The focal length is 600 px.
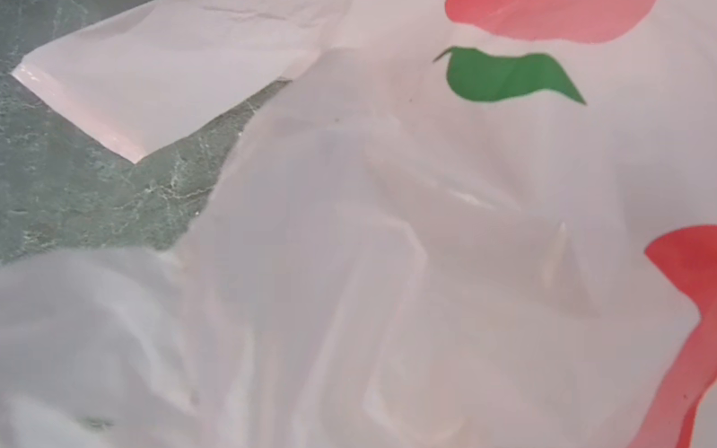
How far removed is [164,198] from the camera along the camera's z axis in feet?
1.008

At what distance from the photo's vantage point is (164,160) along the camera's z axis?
30.9 cm

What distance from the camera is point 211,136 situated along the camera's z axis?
302 mm

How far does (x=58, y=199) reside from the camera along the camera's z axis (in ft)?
1.087

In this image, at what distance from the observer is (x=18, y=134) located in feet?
1.132

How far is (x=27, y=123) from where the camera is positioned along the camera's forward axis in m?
0.343
